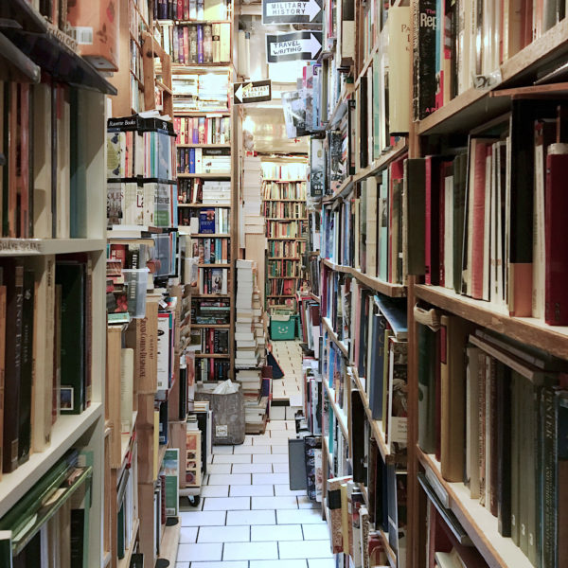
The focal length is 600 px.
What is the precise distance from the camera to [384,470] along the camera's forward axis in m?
1.63

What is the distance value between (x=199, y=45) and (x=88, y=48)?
473 cm

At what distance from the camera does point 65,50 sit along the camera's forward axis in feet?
3.10

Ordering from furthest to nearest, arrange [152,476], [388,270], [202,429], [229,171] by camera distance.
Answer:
[229,171]
[202,429]
[152,476]
[388,270]

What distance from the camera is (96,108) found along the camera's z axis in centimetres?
123

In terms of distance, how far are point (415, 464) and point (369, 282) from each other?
1.79 feet

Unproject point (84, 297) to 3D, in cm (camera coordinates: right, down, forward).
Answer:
(-40, 3, 119)

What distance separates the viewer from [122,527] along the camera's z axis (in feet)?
6.22

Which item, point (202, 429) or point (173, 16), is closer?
point (202, 429)

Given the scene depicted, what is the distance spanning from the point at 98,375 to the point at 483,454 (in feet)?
2.56

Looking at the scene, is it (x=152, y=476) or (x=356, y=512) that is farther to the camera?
(x=152, y=476)

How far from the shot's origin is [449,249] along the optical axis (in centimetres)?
112

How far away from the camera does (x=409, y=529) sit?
1302 millimetres

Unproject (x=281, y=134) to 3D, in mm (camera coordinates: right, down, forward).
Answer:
(-34, -2114, 8539)

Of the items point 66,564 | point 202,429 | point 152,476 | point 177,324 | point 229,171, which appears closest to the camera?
point 66,564

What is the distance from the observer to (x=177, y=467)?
3.04 metres

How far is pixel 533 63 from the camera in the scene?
67cm

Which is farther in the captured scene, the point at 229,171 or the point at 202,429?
the point at 229,171

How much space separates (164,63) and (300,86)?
34.7 inches

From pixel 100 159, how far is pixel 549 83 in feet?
2.91

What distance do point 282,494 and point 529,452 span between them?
316 centimetres

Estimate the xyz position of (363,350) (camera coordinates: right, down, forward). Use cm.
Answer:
(25, 21, 191)

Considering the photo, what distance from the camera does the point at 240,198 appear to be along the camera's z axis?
573 centimetres
